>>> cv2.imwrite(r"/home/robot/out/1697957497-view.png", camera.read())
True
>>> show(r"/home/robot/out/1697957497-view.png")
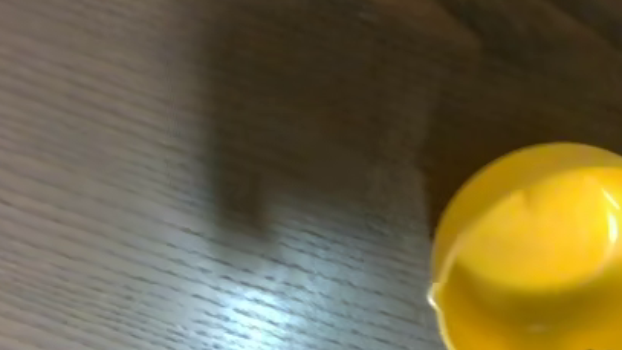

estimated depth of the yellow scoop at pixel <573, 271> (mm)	135
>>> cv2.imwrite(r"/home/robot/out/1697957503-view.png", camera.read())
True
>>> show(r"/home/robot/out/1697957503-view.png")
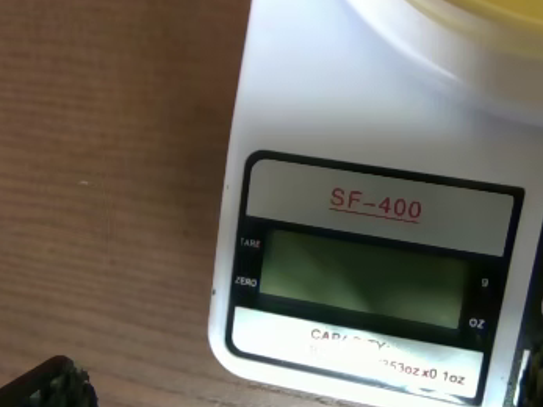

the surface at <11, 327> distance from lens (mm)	169
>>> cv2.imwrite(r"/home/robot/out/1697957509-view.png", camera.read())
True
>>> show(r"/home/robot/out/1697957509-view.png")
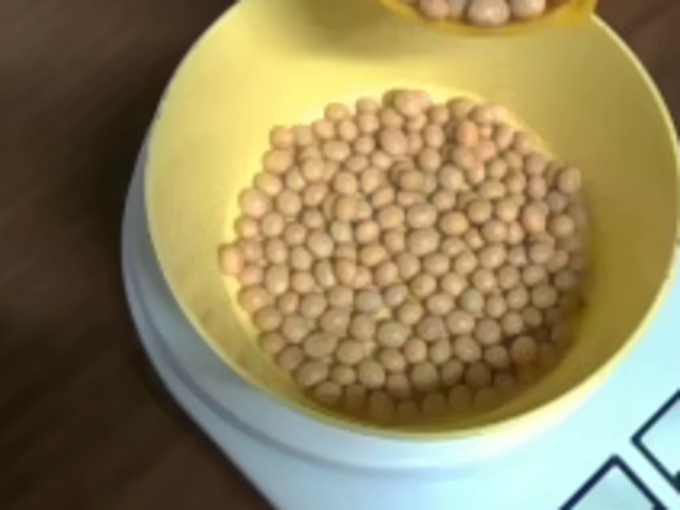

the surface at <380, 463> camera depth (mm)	261
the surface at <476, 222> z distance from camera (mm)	281
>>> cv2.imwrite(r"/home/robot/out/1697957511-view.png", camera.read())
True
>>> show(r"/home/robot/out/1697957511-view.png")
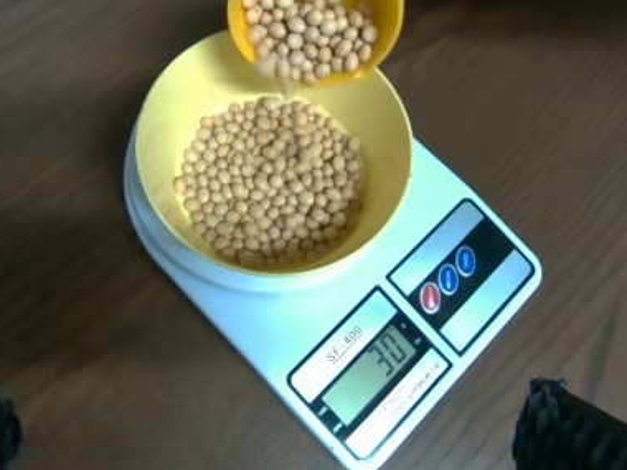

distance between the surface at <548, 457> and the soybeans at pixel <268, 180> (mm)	204
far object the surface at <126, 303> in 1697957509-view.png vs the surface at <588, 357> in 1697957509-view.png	surface at <126, 303> in 1697957509-view.png
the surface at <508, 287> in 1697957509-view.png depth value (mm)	276
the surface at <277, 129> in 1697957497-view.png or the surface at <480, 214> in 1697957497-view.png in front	surface at <480, 214> in 1697957497-view.png
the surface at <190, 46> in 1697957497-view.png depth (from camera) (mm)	138
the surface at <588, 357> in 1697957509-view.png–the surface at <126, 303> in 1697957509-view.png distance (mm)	140
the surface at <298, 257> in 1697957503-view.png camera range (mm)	131
